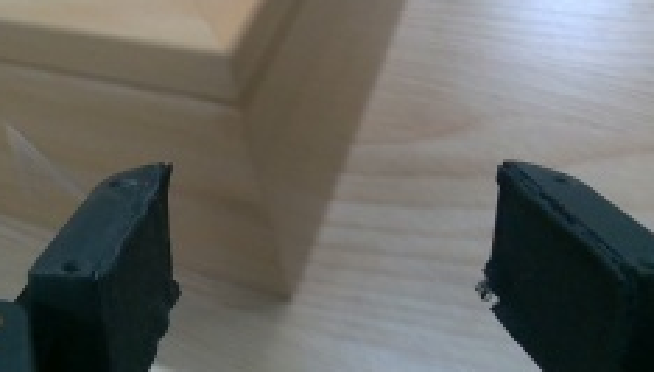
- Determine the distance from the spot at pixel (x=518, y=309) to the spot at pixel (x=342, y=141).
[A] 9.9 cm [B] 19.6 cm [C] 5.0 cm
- A
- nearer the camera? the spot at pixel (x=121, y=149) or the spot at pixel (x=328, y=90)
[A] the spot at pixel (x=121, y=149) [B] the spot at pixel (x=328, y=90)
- A
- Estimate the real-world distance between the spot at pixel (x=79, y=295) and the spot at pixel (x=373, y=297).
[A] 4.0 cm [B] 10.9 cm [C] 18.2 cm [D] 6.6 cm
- B
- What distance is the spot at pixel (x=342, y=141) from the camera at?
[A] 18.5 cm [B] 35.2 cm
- A
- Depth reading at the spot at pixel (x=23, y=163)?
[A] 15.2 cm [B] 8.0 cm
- A
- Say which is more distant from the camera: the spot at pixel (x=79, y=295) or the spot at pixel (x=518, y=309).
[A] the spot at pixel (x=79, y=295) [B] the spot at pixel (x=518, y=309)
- B
